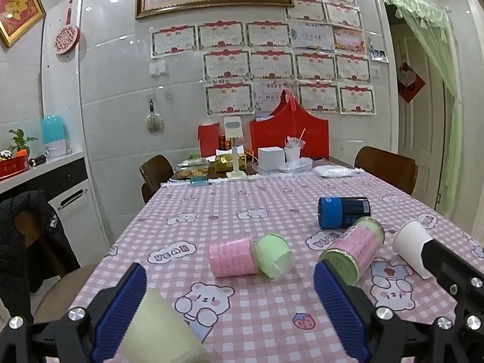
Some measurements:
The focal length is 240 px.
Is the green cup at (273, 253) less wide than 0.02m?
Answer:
no
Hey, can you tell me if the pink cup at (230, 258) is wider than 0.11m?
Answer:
no
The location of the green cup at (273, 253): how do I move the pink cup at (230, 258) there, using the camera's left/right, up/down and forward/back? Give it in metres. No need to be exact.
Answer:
right by 0.06m, up by 0.01m, back by 0.00m
